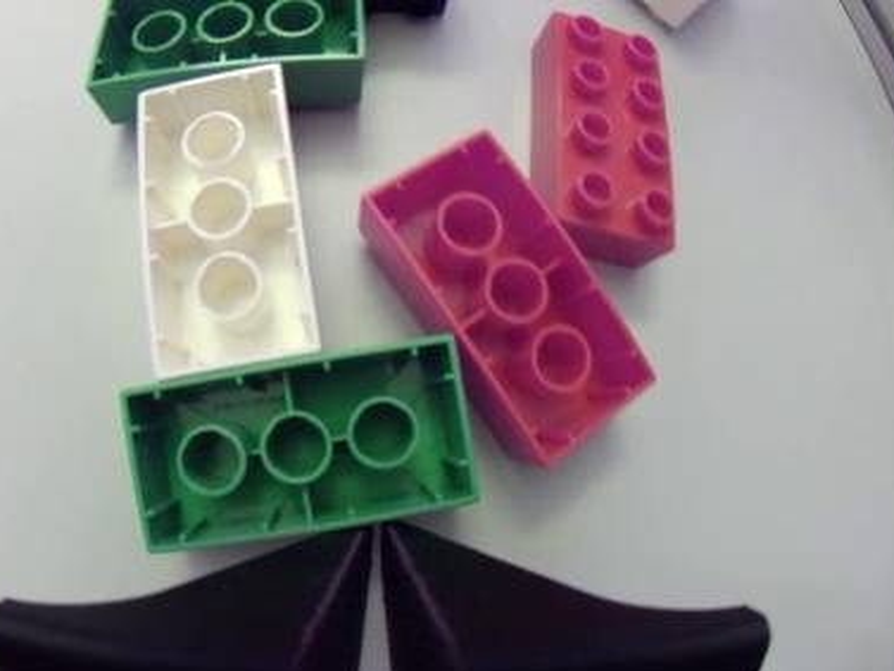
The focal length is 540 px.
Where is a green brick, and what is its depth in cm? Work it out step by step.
Location: (310, 443)
Endpoints: (286, 359), (313, 531)
Size in the image = sqrt((313 - 286)^2 + (531 - 359)^2) = 174 px
Actual size ≈ 3.4 cm
Depth = focal length * actual size / size in the image = 540 * 3.4 / 174 = 10.6 cm
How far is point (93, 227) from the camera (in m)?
0.116
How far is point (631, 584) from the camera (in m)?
0.120
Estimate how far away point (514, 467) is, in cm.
11.9
